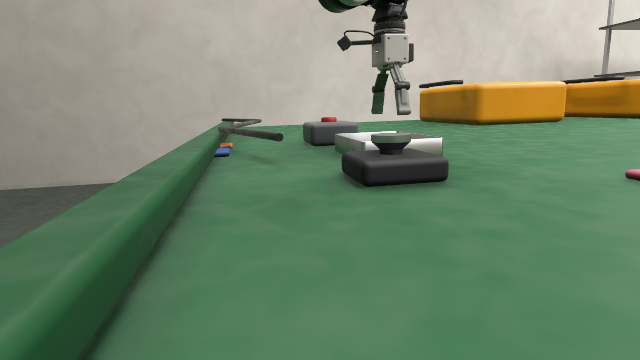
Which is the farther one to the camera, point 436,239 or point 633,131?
point 633,131

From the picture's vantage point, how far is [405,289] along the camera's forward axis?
21.6 centimetres

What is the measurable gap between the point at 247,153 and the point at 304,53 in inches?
195.14

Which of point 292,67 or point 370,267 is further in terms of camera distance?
point 292,67

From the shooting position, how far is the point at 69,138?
5.144m

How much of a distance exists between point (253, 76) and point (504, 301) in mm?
5573

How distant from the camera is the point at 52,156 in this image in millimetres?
5145

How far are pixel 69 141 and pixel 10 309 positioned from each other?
6032 mm

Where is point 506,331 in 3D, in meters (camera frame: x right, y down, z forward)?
(0.085, 0.069, 0.174)

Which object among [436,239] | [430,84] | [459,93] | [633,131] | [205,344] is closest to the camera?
[205,344]

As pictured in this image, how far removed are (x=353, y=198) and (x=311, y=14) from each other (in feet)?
18.237

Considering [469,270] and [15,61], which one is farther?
[15,61]

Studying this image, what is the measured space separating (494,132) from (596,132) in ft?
0.918

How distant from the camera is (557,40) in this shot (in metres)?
6.250

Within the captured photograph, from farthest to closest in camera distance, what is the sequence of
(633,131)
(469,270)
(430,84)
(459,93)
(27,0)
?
(27,0)
(430,84)
(459,93)
(633,131)
(469,270)

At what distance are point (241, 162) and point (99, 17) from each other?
5.422 m

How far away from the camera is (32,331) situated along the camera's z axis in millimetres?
124

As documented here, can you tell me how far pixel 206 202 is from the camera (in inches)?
17.14

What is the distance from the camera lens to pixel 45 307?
13.5cm

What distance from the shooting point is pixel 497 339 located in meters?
0.168

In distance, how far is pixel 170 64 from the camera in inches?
205.32

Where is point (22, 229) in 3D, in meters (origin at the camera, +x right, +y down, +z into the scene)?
(-2.576, 0.429, 3.290)

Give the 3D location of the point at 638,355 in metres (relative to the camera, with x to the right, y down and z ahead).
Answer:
(0.130, 0.072, 0.155)
